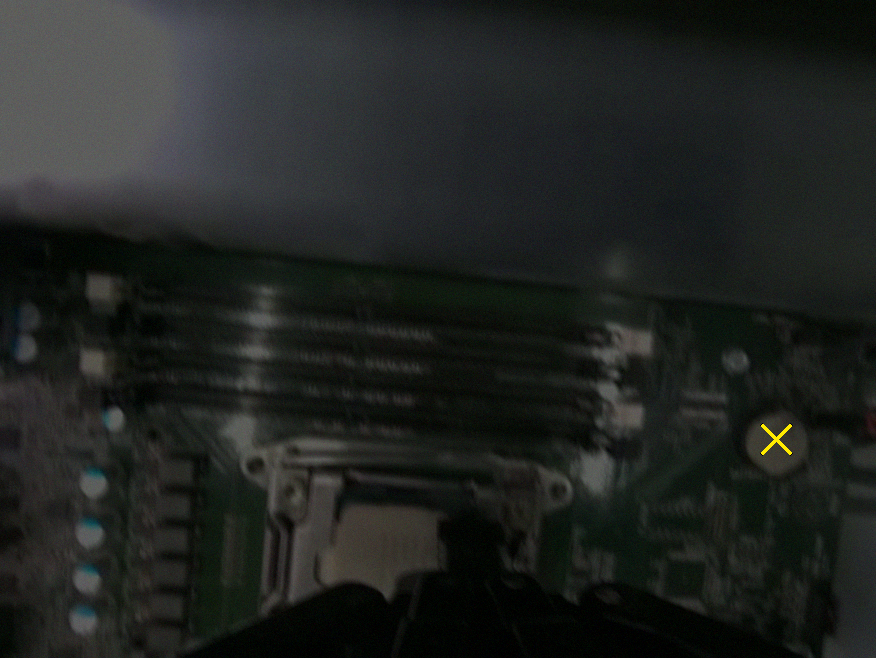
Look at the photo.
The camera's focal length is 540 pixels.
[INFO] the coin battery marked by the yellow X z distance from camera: 0.170 meters
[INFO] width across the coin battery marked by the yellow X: 0.022 meters
